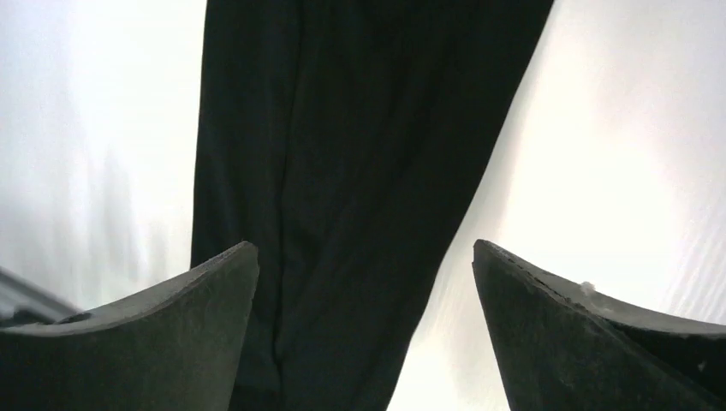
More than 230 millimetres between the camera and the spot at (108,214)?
yes

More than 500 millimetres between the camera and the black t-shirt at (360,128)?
no

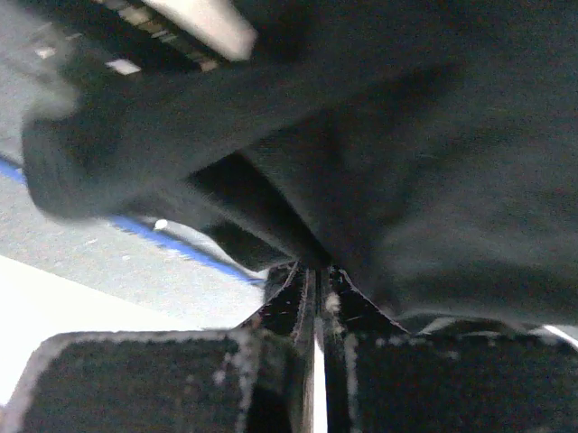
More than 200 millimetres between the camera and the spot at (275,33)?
no

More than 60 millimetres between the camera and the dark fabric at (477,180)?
yes

